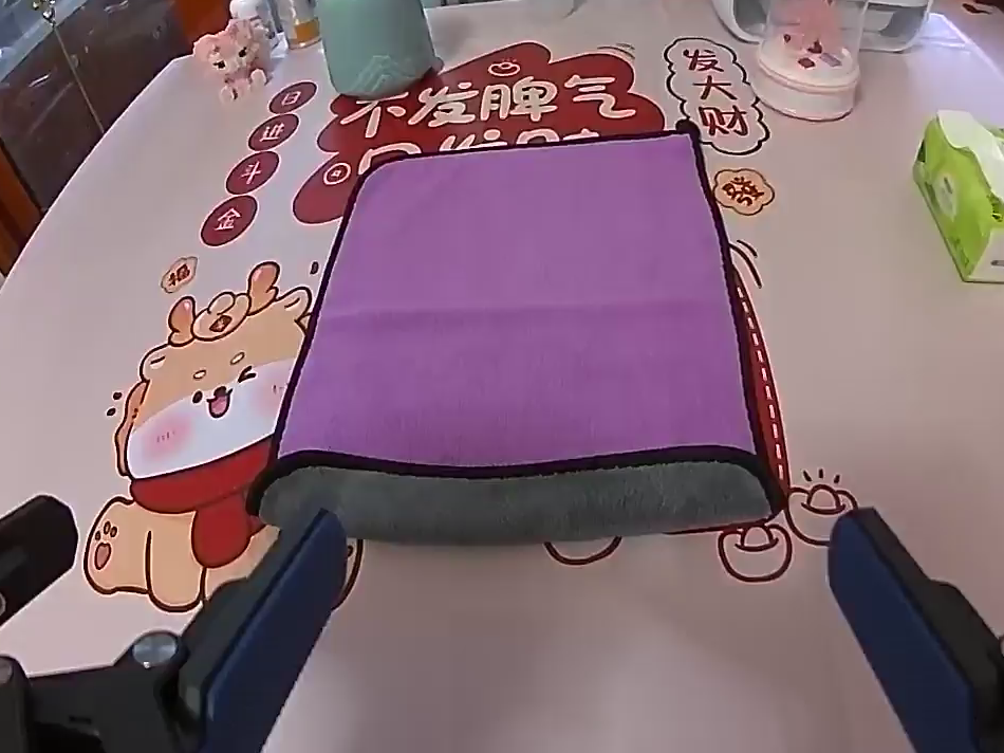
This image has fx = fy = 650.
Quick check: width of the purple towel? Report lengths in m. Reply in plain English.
It measures about 0.298 metres.

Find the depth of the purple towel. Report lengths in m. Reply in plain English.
The purple towel sits about 0.417 metres away.

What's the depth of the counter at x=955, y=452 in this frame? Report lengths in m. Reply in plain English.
It's roughly 0.349 metres from the lens.

